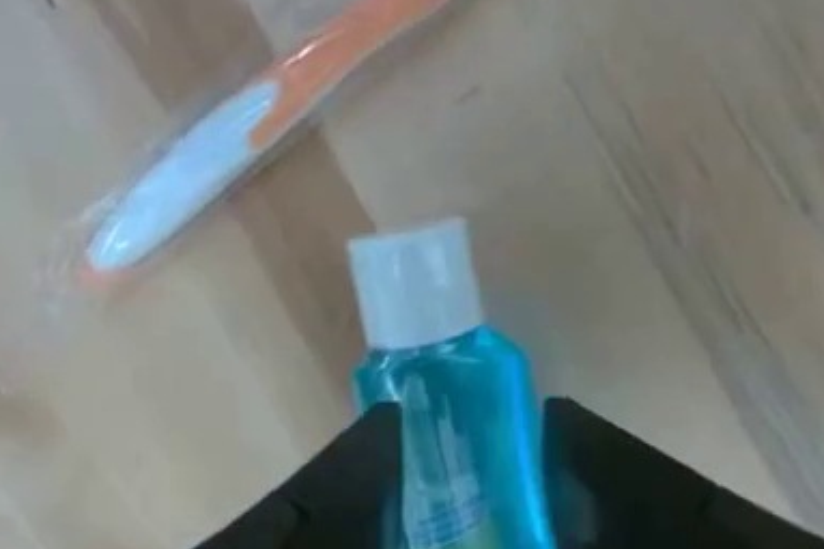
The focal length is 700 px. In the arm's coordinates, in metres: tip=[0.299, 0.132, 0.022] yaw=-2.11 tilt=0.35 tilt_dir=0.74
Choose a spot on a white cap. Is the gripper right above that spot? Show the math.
White cap: pixel (416, 285)
Where the gripper would land: (497, 400)
Offset right in the picture ~ -0.016 m
Offset up in the picture ~ 0.019 m
Picture right, in the arm's axes = (cos(yaw), sin(yaw)) = (cos(-2.11), sin(-2.11)) = (-0.513, -0.858)
Picture up, in the arm's axes = (-sin(yaw), cos(yaw)) = (0.858, -0.513)
Move = offset right * picture right + offset up * picture up = -0.016 * (-0.513, -0.858) + 0.019 * (0.858, -0.513) = (0.025, 0.004) m
Target = tip + move = (0.299, 0.132) + (0.025, 0.004) = (0.324, 0.136) m
Length of the move = sqrt(0.025**2 + 0.004**2) = 0.025 m
Lined up (within 0.02 m)? 0.025 >= 0.02, so no
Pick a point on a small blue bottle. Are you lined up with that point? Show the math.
Small blue bottle: pixel (452, 481)
Where the gripper would land: (497, 400)
Offset right in the picture ~ -0.007 m
Offset up in the picture ~ -0.014 m
Picture right, in the arm's axes = (cos(yaw), sin(yaw)) = (cos(-2.11), sin(-2.11)) = (-0.513, -0.858)
Picture up, in the arm's axes = (-sin(yaw), cos(yaw)) = (0.858, -0.513)
Move = offset right * picture right + offset up * picture up = -0.007 * (-0.513, -0.858) + (-0.014) * (0.858, -0.513) = (-0.008, 0.013) m
Target = tip + move = (0.299, 0.132) + (-0.008, 0.013) = (0.291, 0.145) m
Length of the move = sqrt((-0.008)**2 + 0.013**2) = 0.015 m
Lined up (within 0.02 m)? 0.015 < 0.02, so yes
